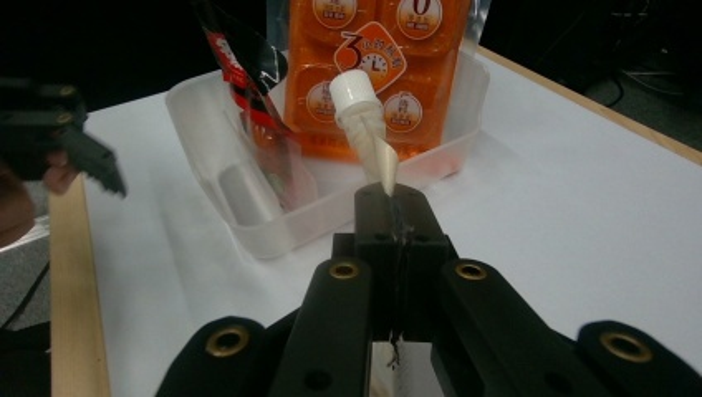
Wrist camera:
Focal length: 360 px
Between point (53, 133) and point (439, 171), the one that lies farther from the camera is point (439, 171).
The Euclidean distance from point (295, 214) to point (86, 146) measures 0.121m.
A straight line from point (439, 171) to point (207, 315) would be 0.214m long.
Along the camera's viewing axis, point (207, 315) is 0.249m out.
Measured from the camera, point (86, 146) is 0.183m away.
Point (100, 363) and point (611, 272) are 0.358m apart.
The estimated depth of point (295, 214) from the camera is 0.243m.
